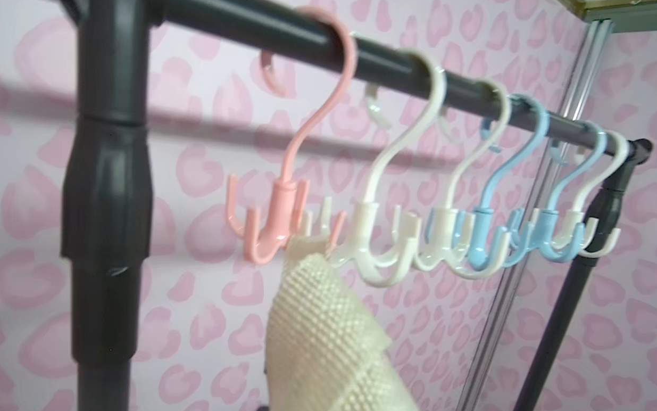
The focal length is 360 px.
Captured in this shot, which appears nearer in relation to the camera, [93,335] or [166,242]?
[93,335]

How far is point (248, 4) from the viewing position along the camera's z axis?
13.7 cm

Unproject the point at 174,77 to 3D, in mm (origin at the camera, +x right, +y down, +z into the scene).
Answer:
(-161, -124, 355)

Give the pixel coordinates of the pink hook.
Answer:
(276,213)

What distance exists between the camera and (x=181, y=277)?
408 mm

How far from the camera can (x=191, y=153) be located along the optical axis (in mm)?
385

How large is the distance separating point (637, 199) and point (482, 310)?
0.372 m

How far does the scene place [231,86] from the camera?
0.398 m

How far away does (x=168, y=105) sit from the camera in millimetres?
357

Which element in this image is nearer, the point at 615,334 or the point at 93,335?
the point at 93,335

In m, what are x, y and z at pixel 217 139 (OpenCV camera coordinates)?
(-0.130, -0.071, 0.402)

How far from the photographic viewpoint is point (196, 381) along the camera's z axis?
45.5cm

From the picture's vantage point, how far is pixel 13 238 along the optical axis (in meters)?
0.289

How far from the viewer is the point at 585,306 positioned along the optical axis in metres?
0.861

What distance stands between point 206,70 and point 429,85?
0.263m

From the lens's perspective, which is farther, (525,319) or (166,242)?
(525,319)

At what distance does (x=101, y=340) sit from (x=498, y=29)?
0.754 m

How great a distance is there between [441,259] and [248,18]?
205mm
